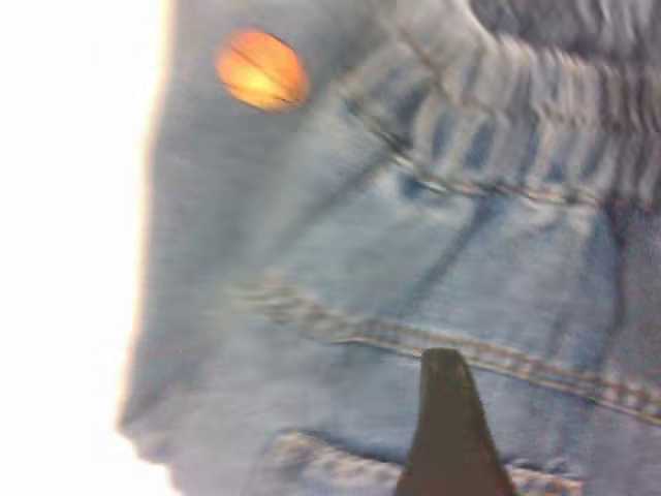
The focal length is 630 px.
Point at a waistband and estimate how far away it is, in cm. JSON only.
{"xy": [485, 111], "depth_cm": 24.9}
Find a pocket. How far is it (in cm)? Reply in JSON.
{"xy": [300, 464], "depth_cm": 26.8}
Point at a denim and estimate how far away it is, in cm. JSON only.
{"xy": [458, 193], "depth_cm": 25.6}
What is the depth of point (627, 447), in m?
0.26
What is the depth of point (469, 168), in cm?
25.3
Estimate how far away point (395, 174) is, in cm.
25.7
